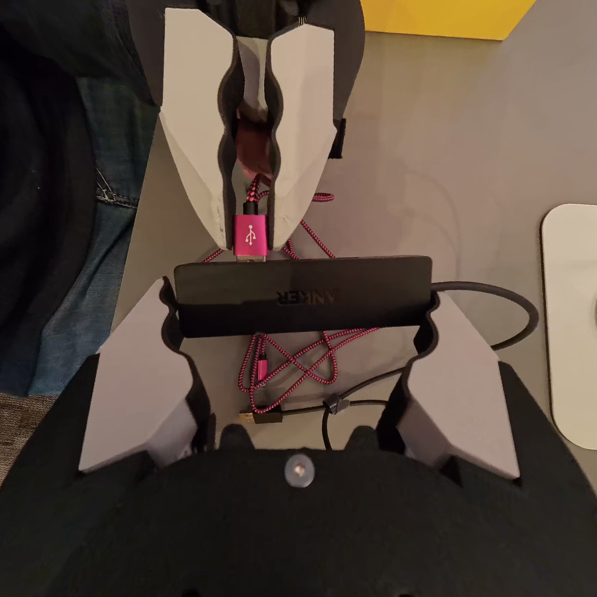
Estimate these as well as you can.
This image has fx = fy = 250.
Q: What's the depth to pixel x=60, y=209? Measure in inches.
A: 9.7
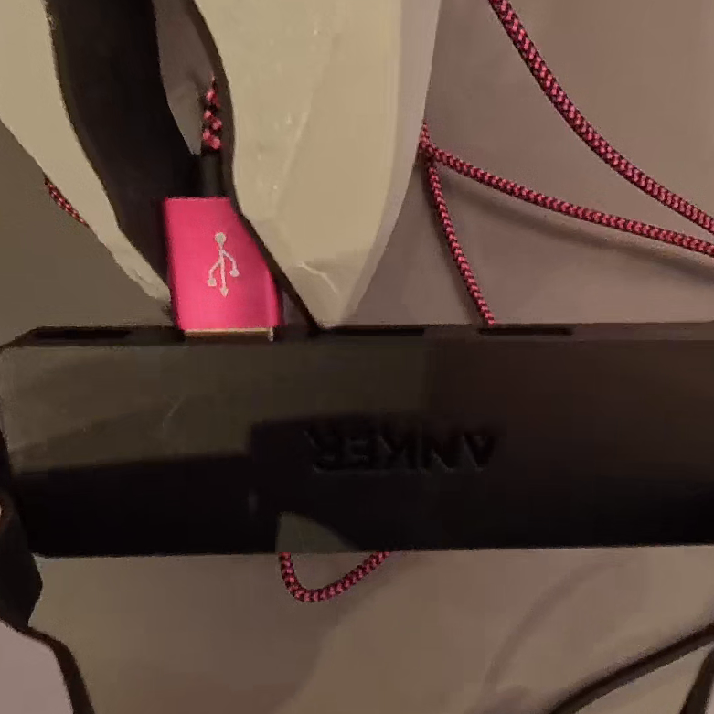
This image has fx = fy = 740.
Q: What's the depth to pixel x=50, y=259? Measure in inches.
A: 10.0
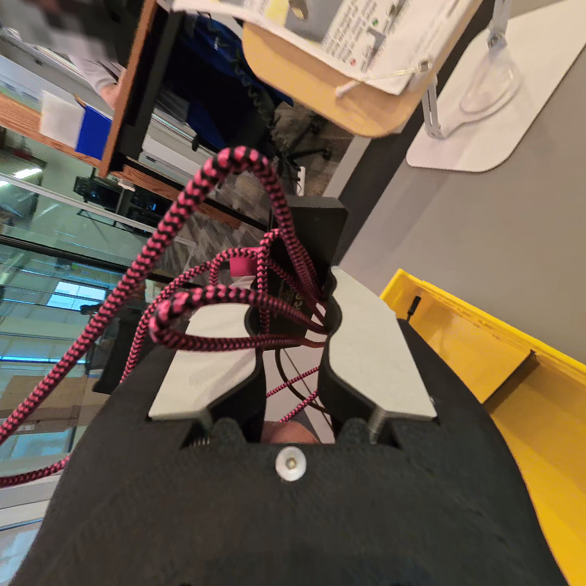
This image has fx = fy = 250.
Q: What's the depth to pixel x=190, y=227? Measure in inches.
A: 179.1
